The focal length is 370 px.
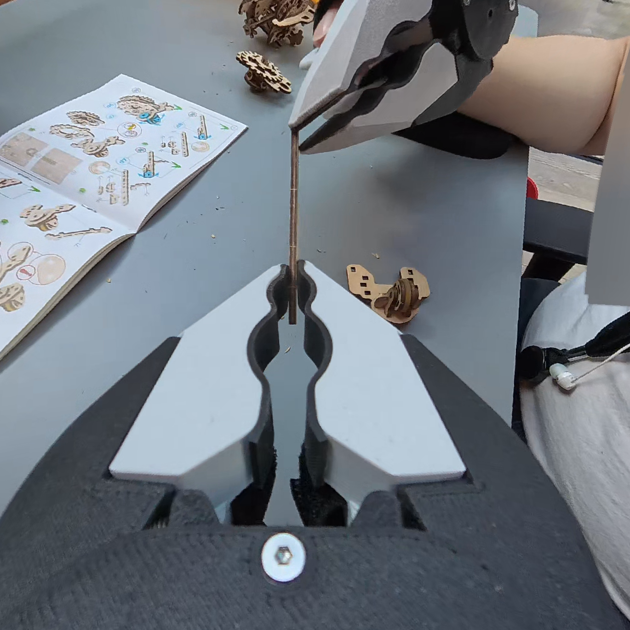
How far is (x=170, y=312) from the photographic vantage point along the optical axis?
0.22 metres

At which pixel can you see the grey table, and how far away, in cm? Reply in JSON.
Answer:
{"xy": [164, 15], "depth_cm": 40.7}

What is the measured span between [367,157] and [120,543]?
1.113ft

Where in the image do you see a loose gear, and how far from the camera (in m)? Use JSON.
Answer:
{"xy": [265, 77], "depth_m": 0.337}

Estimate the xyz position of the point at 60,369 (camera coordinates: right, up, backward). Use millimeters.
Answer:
(-140, -28, -197)

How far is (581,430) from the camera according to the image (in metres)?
0.29

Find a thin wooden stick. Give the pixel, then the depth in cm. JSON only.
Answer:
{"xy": [293, 202], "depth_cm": 17.2}

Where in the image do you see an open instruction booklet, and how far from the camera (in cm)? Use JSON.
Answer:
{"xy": [21, 220], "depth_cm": 22.6}

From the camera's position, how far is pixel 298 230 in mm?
275

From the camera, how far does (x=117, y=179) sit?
260 millimetres

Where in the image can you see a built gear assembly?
[273, 1]

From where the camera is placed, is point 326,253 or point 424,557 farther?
point 326,253

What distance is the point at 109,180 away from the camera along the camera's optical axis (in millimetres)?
259

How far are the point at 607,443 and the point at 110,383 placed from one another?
0.33 meters

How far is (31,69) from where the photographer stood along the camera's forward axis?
12.64 inches

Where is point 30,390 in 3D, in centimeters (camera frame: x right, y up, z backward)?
(-15.1, -3.9, -18.9)

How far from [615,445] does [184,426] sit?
31.7 cm

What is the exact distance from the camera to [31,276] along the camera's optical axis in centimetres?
21.0

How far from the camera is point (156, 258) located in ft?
0.79

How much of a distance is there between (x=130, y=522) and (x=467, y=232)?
0.30 metres
